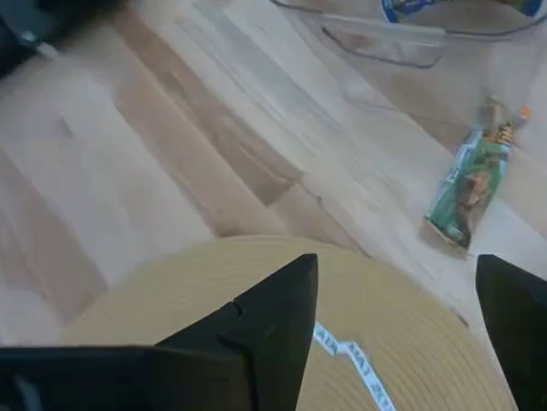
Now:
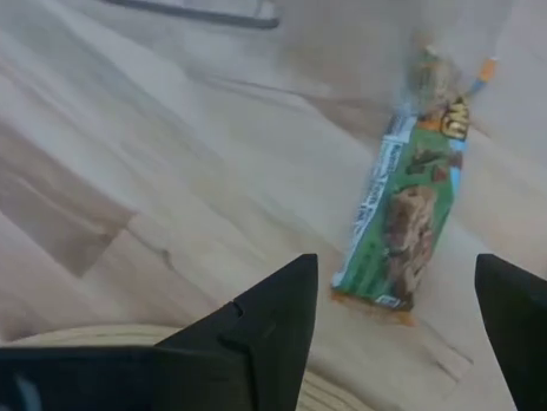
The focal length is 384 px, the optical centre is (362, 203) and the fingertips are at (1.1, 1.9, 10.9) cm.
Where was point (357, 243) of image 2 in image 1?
[440, 198]
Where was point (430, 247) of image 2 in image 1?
[484, 205]
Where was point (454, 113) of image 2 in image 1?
[504, 131]
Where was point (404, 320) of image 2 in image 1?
[464, 249]
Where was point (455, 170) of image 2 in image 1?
[503, 162]
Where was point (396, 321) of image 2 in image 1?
[459, 250]
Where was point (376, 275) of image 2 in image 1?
[451, 215]
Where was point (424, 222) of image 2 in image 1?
[482, 190]
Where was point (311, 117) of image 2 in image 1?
[417, 130]
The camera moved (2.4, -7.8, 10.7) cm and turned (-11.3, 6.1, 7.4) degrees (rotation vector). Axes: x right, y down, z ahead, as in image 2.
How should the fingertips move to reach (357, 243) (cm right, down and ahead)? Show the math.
In image 1: (440, 198)
Lens distortion: small
Without the rotation = (440, 198) rotated by (11.3, -6.1, -7.4) degrees = (393, 114)
Disparity in y = 114 − 243 = -129 px
Pixels from centre = 114 − 203 = -89 px
Depth = (focal length × move down − pixels from centre × move ahead) ÷ disparity = (384 × (-7.8) − (-89) × 10.7) ÷ (-129) = (-2995.2 − (-952.3)) ÷ (-129) = -2042.9 ÷ (-129) = 15.8 cm
Right of the camera = (x − centre x) × depth ÷ focal length = (357 − 362) × 15.8 ÷ 384 = -0.2 cm
Down from the camera = (y − centre y) × depth ÷ focal length = (243 − 203) × 15.8 ÷ 384 = 1.6 cm
Offset = (right, down, depth) − fingertips = (-0.2, 1.6, 15.8) − (1.1, 1.9, 10.9) = (-1.3, -0.3, 4.9) cm
Between the fingers? no
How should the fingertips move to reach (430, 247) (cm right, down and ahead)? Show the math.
In image 1: (484, 205)
Lens distortion: small
Without the rotation = (484, 205) rotated by (11.3, -6.1, -7.4) degrees = (437, 116)
Disparity in y = 116 − 247 = -131 px
Pixels from centre = 116 − 203 = -87 px
Depth = (focal length × move down − pixels from centre × move ahead) ÷ disparity = (384 × (-7.8) − (-87) × 10.7) ÷ (-131) = (-2995.2 − (-930.9)) ÷ (-131) = -2064.3 ÷ (-131) = 15.8 cm
Right of the camera = (x − centre x) × depth ÷ focal length = (430 − 362) × 15.8 ÷ 384 = 2.8 cm
Down from the camera = (y − centre y) × depth ÷ focal length = (247 − 203) × 15.8 ÷ 384 = 1.8 cm
Offset = (right, down, depth) − fingertips = (2.8, 1.8, 15.8) − (1.1, 1.9, 10.9) = (1.7, -0.1, 4.9) cm
Between the fingers? no
